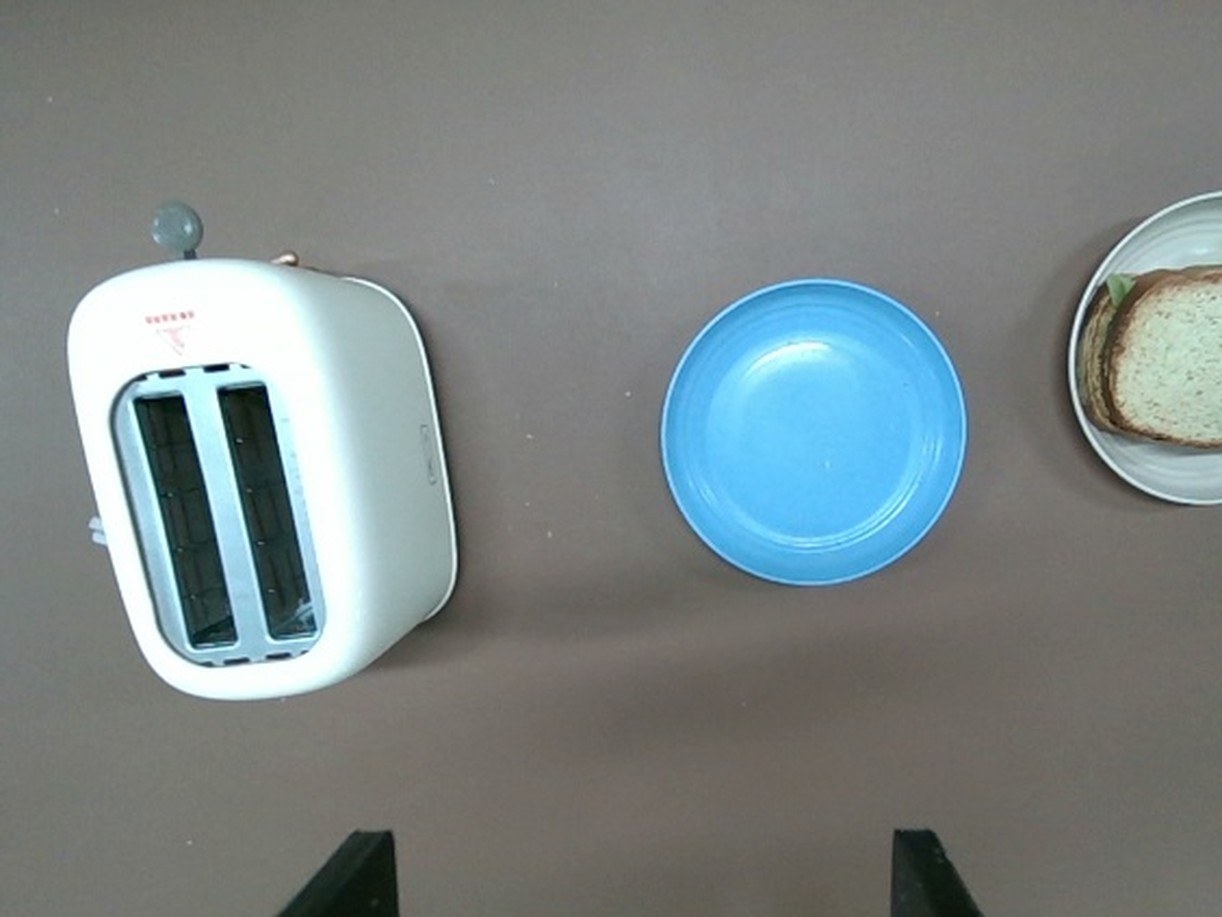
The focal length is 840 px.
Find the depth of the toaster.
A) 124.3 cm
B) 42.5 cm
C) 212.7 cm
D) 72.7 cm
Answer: B
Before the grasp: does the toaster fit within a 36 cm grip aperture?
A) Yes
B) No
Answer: A
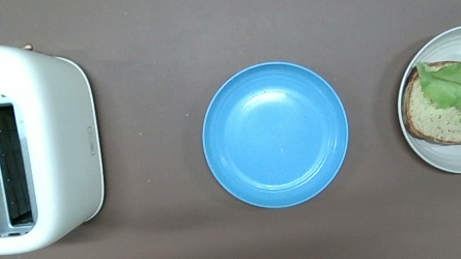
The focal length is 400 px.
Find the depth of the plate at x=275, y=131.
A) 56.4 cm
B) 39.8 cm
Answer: A
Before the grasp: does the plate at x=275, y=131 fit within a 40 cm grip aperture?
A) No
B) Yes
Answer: B
